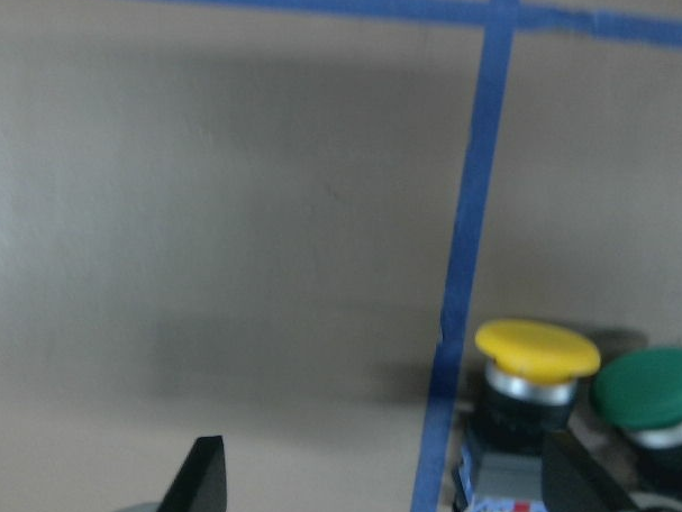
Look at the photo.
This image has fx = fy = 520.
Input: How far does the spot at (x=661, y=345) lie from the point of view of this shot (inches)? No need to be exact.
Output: 8in
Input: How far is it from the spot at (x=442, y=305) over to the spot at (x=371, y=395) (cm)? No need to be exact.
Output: 4cm
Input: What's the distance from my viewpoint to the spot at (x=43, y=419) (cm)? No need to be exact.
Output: 21cm
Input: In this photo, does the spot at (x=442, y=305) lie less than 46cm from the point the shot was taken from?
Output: Yes
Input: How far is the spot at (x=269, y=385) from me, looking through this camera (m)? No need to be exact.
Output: 0.20m
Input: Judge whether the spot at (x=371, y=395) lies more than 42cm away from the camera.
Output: No
